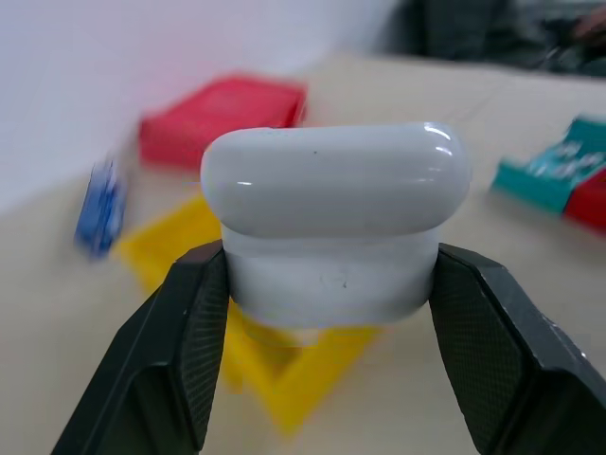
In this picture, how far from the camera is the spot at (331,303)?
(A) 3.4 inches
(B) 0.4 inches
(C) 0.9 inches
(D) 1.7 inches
(A) 3.4 inches

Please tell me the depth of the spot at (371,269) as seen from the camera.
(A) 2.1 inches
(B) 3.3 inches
(B) 3.3 inches

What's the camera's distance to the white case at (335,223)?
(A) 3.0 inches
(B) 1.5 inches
(A) 3.0 inches

